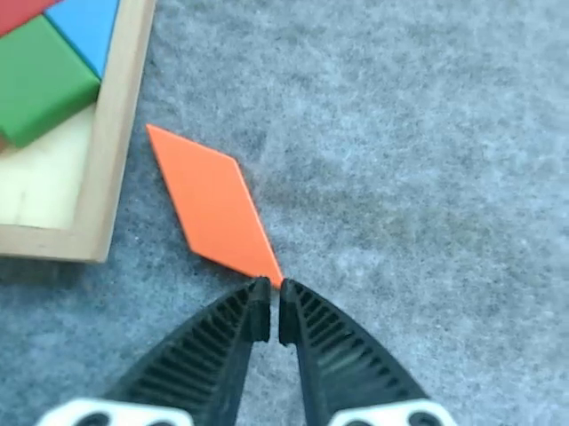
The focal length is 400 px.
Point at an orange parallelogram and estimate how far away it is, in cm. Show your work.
Location: (214, 204)
Opposite edges: (179, 219), (249, 191)
Size in the image = sqrt((249 - 179)^2 + (219 - 191)^2) = 75 px
True size: about 2.5 cm
Distance = focal length * true size / size in the image = 400 * 2.5 / 75 = 13.3 cm
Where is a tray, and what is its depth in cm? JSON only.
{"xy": [111, 151], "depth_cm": 13.7}
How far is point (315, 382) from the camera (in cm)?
8.3
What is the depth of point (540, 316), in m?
0.148
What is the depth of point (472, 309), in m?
0.147
